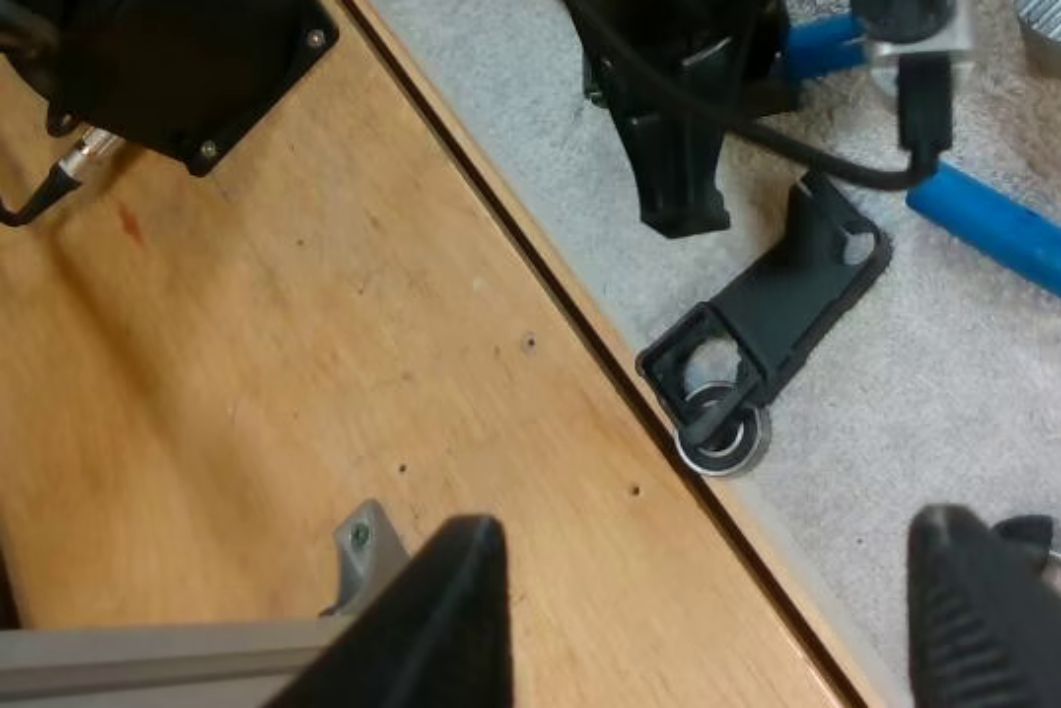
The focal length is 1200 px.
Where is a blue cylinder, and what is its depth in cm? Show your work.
Position in the image: (1050, 255)
Edge pixels: (997, 261), (1027, 208)
Span in pixels = √((1027 - 997)² + (261 - 208)²) = 61 px
Actual span ≈ 1.8 cm
Depth = focal length × actual span / span in pixels = 1200 × 1.8 / 61 = 35.4 cm
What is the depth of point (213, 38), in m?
0.49
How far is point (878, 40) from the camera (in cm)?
27.2
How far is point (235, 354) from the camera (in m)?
0.51
